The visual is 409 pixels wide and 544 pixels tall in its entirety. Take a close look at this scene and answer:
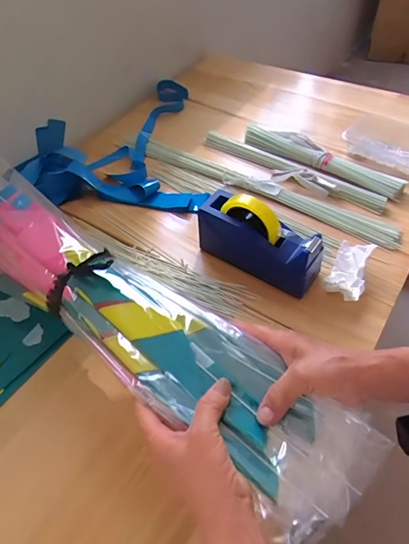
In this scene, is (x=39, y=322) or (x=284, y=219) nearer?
(x=39, y=322)

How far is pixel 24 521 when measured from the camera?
1.445 feet

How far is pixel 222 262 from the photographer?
2.109 ft

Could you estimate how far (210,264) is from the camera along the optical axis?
64.7cm

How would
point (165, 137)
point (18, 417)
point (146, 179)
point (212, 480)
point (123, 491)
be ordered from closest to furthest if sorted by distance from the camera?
1. point (212, 480)
2. point (123, 491)
3. point (18, 417)
4. point (146, 179)
5. point (165, 137)

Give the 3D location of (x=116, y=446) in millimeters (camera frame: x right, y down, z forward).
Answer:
(-115, 227, 484)

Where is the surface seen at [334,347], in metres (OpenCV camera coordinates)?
(0.123, 0.072, 0.353)

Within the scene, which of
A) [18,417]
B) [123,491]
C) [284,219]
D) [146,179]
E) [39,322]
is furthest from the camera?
[146,179]

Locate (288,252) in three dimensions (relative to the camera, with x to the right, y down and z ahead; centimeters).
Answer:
(12.6, -2.9, 55.7)

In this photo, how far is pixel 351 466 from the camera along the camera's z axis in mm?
335

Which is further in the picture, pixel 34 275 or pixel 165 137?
pixel 165 137

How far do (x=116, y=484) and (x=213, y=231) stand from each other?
0.384 meters

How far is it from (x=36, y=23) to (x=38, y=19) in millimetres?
14

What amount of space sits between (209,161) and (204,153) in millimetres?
38

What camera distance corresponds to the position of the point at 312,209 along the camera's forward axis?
722 millimetres

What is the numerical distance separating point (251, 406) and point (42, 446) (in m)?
0.302

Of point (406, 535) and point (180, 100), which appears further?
point (180, 100)

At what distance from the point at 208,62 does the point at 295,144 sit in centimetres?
42.0

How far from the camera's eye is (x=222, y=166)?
81.1 centimetres

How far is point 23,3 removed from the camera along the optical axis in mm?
932

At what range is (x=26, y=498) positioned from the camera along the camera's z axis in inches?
17.94

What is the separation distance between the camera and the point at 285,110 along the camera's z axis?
93.6 cm

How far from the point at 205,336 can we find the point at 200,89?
902mm
